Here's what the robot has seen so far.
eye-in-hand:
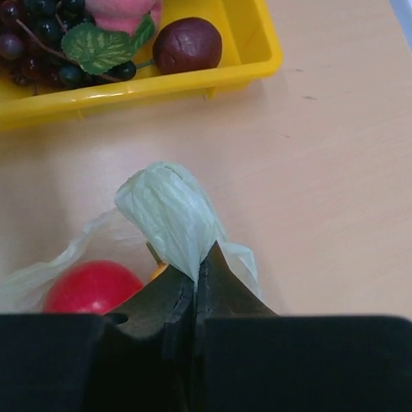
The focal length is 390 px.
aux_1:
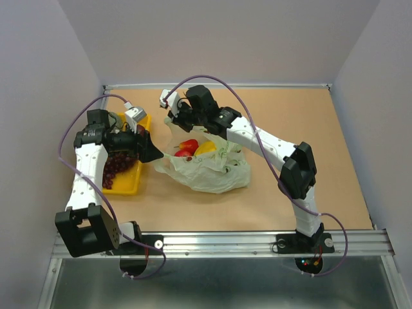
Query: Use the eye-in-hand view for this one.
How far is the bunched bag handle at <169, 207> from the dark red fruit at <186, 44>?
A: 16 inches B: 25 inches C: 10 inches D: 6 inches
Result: C
